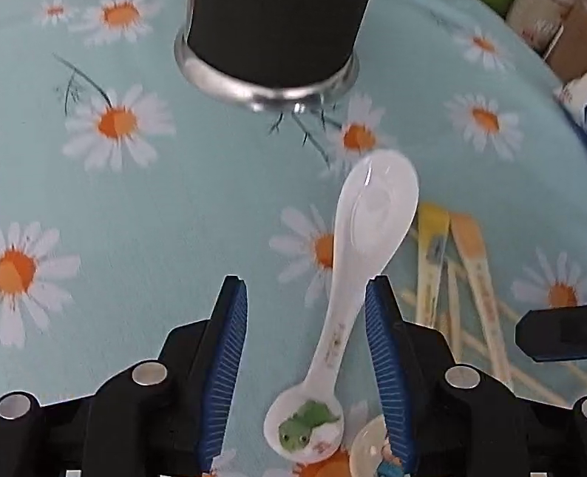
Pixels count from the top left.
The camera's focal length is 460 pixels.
**Question:** Is pixel (x=359, y=4) nearer the camera than pixel (x=164, y=358) is?
**Answer:** Nope.

**Question:** i need the depth for pixel (x=134, y=11)
**Answer:** It's 11 inches away.

**Question:** Okay, pixel (x=558, y=366) versus pixel (x=418, y=471): which one's closer to the camera?
**Answer:** Pretty sure it's pixel (x=418, y=471).

**Question:** Say the depth of pixel (x=107, y=375).
**Answer:** The depth is 7 inches.

**Question:** Determine whether pixel (x=499, y=413) is positioned at a distance of less than 1.9 inches from the camera.
**Answer:** Nope.

**Question:** What's the length of the vector from pixel (x=558, y=366) to pixel (x=107, y=375)?
**Answer:** About 8 inches, straight-line.

